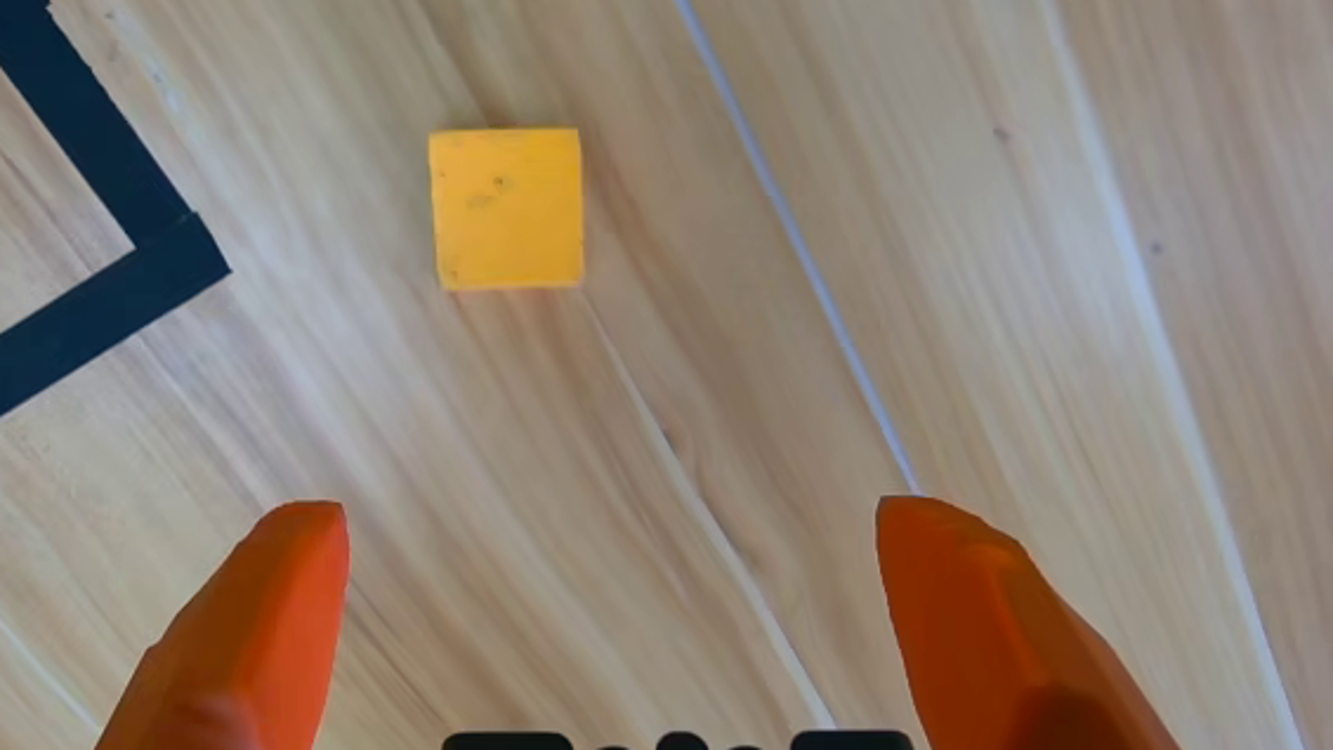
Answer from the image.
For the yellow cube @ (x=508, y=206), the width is 4 cm.
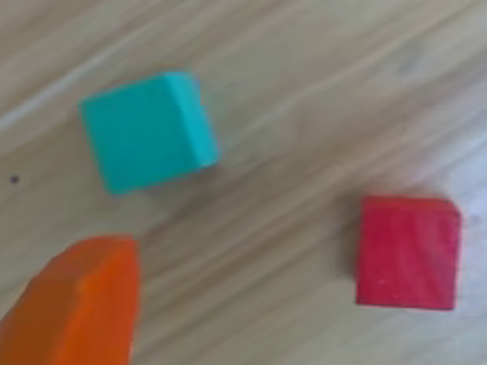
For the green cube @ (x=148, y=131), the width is 5 cm.
